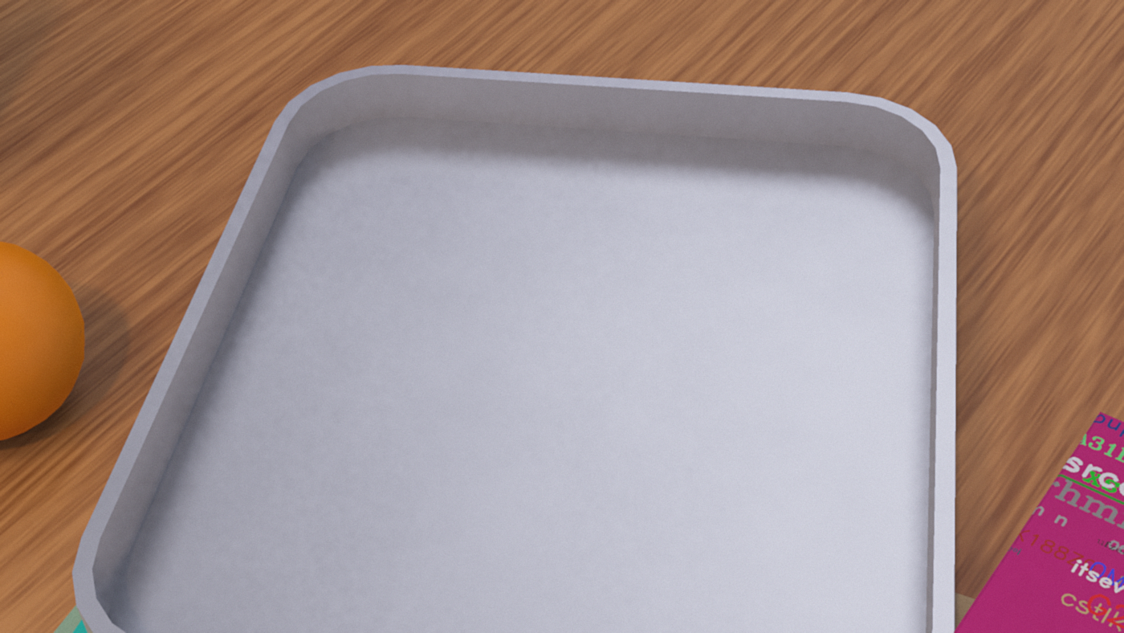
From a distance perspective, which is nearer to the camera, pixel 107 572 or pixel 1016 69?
pixel 107 572

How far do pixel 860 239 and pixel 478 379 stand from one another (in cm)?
13.4

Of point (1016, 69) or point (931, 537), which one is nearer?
point (931, 537)

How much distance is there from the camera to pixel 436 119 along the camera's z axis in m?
0.602

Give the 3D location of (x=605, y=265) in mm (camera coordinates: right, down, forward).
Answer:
(14, -16, 543)

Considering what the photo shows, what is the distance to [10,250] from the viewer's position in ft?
1.607

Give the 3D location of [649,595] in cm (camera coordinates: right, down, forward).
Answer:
(2.3, 7.4, 45.0)

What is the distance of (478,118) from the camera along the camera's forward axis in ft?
1.965

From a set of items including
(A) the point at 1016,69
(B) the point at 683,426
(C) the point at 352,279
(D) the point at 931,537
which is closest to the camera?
(D) the point at 931,537

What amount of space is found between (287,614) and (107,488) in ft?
0.198

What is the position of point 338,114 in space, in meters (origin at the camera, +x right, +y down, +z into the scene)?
(-0.079, -0.071, 0.596)

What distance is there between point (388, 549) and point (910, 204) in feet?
0.695

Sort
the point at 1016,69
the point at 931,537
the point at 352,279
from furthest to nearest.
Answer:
the point at 1016,69 → the point at 352,279 → the point at 931,537

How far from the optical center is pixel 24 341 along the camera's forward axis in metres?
0.475

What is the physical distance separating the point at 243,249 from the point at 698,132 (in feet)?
0.530

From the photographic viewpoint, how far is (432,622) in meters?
0.447

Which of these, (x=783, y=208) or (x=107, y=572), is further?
(x=783, y=208)

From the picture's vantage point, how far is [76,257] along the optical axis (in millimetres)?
563

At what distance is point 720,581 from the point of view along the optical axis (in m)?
0.452

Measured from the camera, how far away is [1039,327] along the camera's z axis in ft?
1.702

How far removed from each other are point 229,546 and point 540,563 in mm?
87

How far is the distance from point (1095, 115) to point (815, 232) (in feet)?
0.394

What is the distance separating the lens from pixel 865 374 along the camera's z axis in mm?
503
